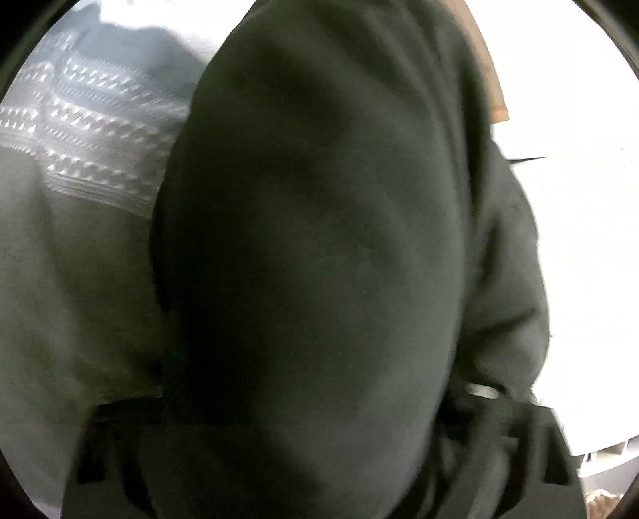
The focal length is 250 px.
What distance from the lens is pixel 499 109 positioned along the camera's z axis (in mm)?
928

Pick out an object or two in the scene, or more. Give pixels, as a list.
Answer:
- dark green garment [320,248]
- grey bedspread [100,120]

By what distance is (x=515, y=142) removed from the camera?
1.148m
